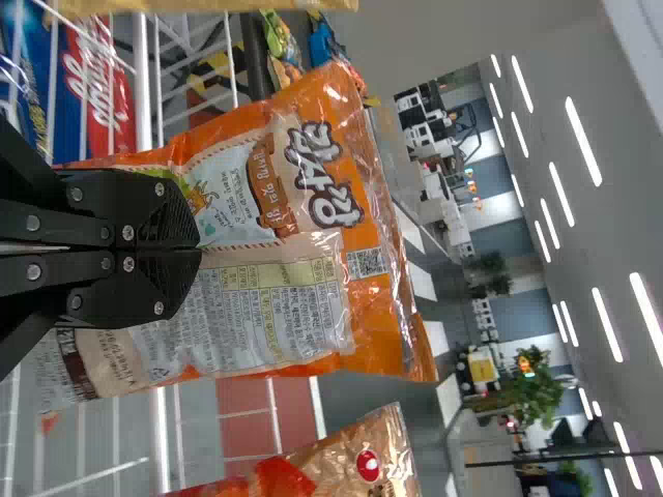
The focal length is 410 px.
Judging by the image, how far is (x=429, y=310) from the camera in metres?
5.888

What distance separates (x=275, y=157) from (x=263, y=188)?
0.49 inches

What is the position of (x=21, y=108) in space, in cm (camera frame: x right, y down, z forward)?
(-23.4, -10.3, 30.1)

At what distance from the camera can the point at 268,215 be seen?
15.6 centimetres

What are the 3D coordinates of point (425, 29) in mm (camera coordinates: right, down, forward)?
(434, -1060, 1978)

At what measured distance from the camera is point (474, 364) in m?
6.237

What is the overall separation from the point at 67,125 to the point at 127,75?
83mm

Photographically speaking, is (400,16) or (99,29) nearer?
(99,29)

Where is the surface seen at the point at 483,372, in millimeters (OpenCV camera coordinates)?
(2228, 1919, 6162)

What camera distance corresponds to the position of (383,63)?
2.148m

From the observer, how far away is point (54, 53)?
31.9cm

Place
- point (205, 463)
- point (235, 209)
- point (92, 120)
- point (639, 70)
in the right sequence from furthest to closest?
1. point (92, 120)
2. point (205, 463)
3. point (639, 70)
4. point (235, 209)

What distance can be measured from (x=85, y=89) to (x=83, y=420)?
257 millimetres

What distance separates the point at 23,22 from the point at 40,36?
1.3cm

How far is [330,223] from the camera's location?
0.159 metres

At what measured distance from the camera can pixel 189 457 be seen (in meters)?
0.271

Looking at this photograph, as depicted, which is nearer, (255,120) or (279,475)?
(255,120)

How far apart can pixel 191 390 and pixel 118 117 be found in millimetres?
239

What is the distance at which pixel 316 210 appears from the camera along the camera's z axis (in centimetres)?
15.7

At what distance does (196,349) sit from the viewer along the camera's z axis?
161mm

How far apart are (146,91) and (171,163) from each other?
0.833 ft

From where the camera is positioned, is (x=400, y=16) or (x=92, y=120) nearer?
(x=92, y=120)

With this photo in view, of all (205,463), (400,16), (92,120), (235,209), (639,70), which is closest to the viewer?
(235,209)
